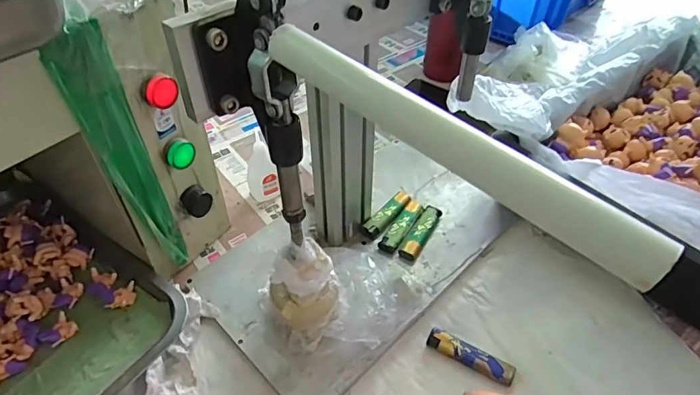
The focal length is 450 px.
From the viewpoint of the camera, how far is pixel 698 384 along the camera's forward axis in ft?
1.347

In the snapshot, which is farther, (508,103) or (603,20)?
(603,20)

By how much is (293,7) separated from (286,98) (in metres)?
0.063

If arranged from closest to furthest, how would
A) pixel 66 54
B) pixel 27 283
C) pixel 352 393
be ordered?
pixel 66 54 < pixel 352 393 < pixel 27 283

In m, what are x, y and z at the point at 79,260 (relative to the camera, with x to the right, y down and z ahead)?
(-0.288, 0.068, 0.467)

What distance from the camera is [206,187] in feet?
1.544

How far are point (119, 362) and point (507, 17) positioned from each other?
2.674 feet

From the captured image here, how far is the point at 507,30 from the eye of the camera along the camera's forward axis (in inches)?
32.82

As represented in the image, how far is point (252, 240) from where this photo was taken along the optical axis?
0.530 metres

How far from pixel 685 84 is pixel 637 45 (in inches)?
3.32

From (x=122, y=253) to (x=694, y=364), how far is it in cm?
57.2

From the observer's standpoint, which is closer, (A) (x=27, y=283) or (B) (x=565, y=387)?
(B) (x=565, y=387)

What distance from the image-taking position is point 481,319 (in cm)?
45.4

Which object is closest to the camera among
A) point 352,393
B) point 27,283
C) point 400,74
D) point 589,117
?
point 352,393

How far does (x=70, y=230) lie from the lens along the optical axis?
483 mm

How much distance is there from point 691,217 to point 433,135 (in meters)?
0.362

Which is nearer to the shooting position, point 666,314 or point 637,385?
point 637,385

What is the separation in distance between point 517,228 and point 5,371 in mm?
539

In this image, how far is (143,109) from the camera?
1.198 feet

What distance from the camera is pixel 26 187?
21.47 inches

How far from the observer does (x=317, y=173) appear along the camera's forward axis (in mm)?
444

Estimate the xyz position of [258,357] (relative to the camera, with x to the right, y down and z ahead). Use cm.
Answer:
(-8.5, 15.0, 41.6)

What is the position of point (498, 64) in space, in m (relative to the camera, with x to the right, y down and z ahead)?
(0.234, -0.209, 0.705)
